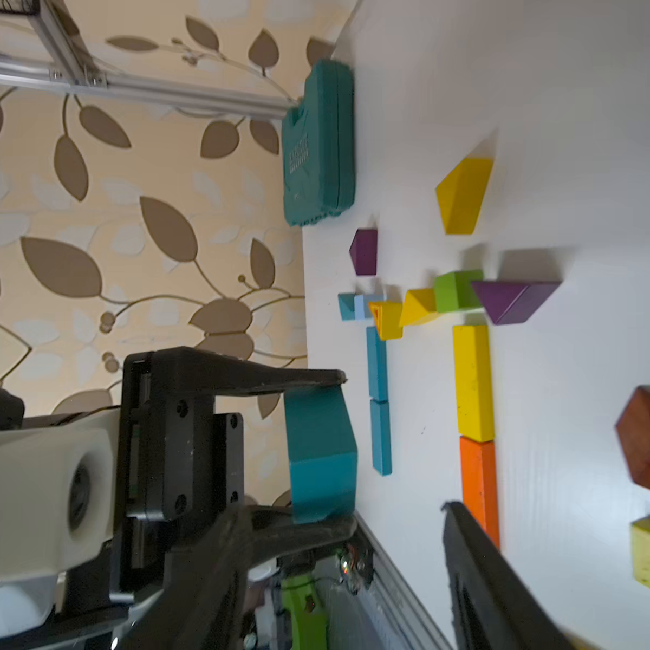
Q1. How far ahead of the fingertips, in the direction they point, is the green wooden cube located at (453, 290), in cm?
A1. I'd say 21.1 cm.

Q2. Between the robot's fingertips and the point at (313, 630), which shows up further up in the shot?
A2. The robot's fingertips are further up in the shot.

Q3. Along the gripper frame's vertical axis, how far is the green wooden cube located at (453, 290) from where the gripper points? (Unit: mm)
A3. Go 24 mm down.

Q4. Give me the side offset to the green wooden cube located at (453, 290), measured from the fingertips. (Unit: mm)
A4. 89 mm right, roughly.

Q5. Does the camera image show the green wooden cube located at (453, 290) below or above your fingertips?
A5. In the camera image, the green wooden cube located at (453, 290) is above the fingertips.

